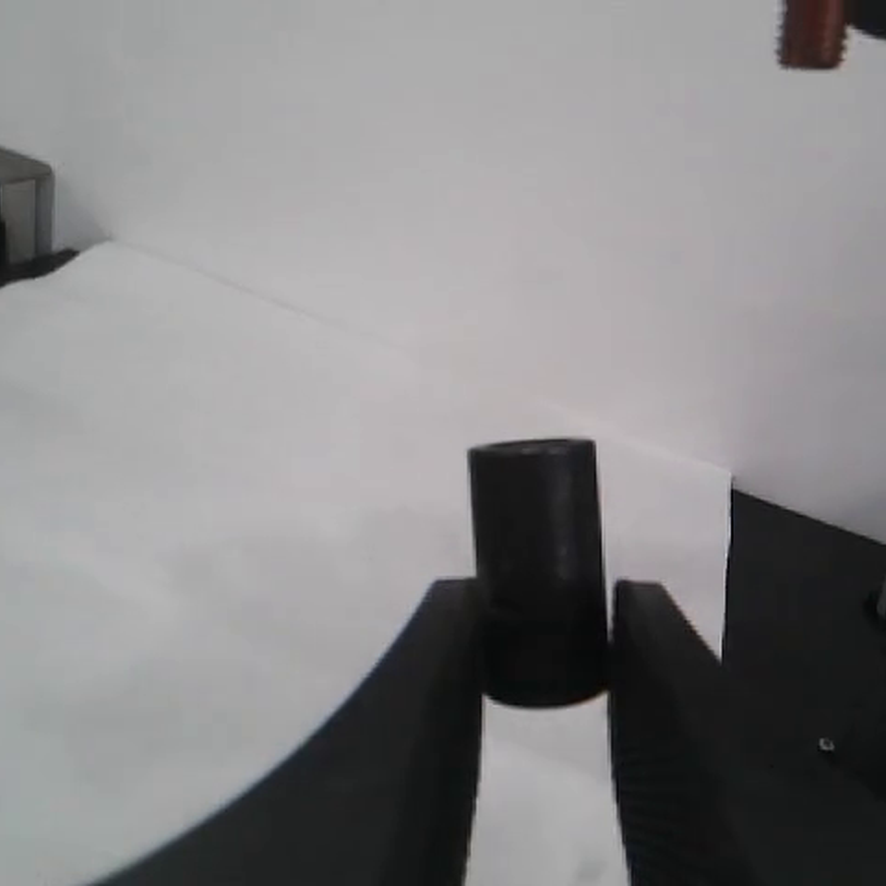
> Would a 3 centimeters slot accommodate the sleeve widthwise? Reply YES or NO.
YES
> What's the end-to-end length of the sleeve? No need to be exact.
3 centimeters
